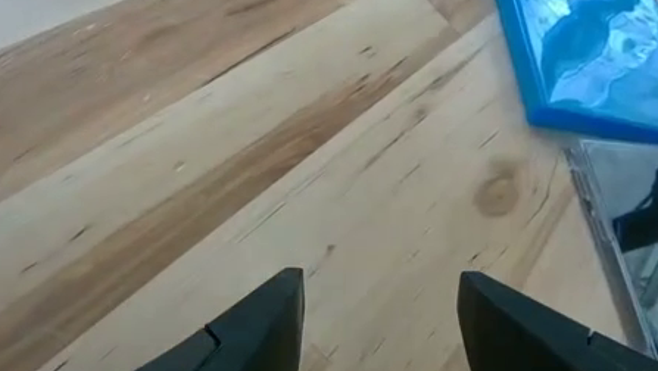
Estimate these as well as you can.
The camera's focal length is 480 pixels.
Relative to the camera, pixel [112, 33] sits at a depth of 0.176 m.
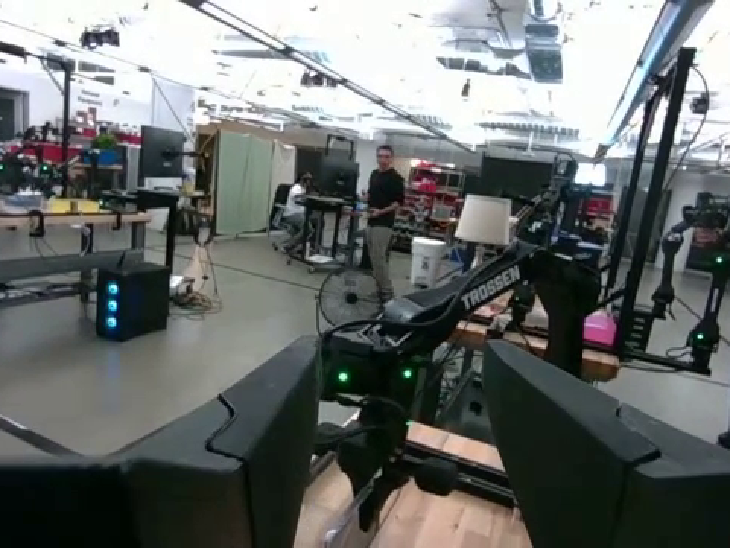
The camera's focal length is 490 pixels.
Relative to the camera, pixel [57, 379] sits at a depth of 2.947 m.
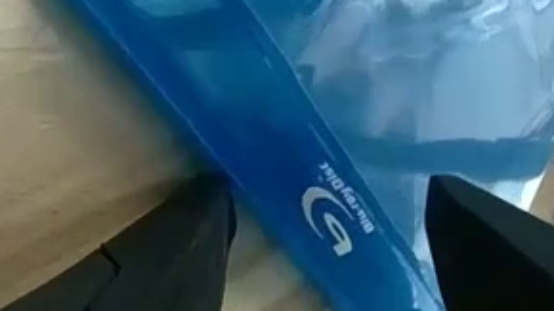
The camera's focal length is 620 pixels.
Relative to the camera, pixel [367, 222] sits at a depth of 0.129 m.
